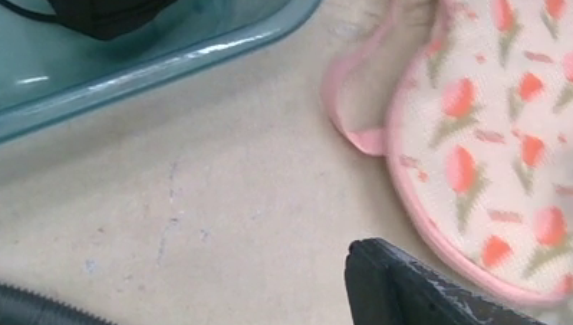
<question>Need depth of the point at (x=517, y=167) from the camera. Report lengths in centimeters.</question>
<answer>41.9</answer>
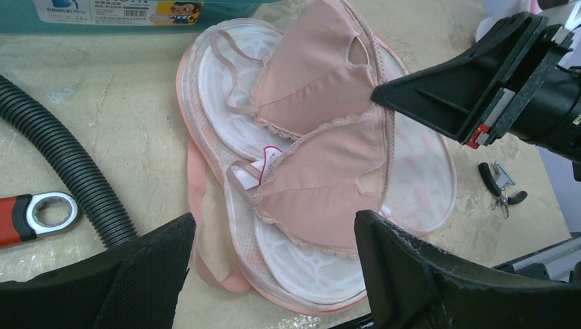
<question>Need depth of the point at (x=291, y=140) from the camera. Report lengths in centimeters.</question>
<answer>31.8</answer>
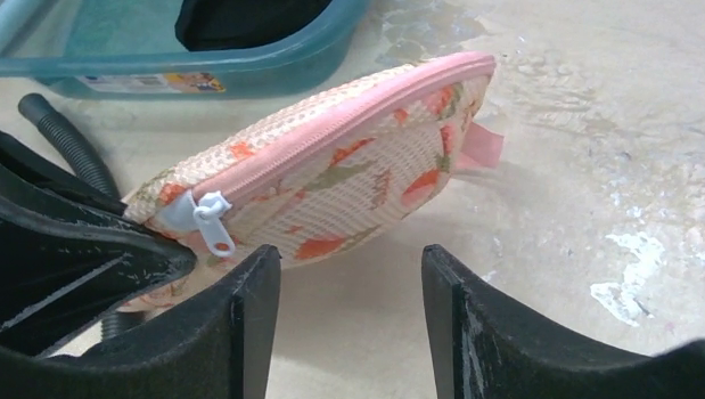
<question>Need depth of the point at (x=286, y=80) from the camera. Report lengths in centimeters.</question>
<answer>39.7</answer>
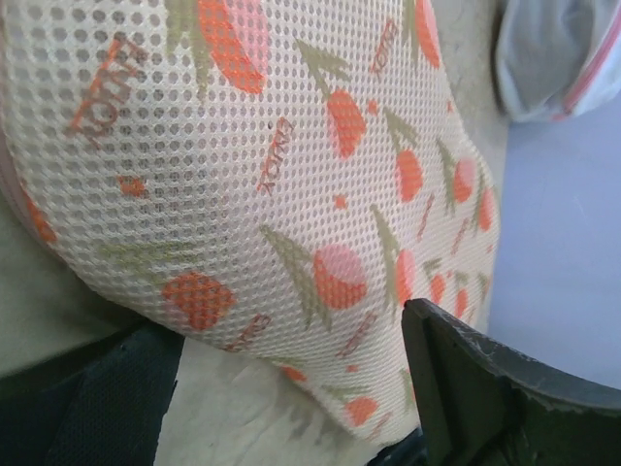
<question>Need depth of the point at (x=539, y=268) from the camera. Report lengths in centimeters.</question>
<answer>53.2</answer>
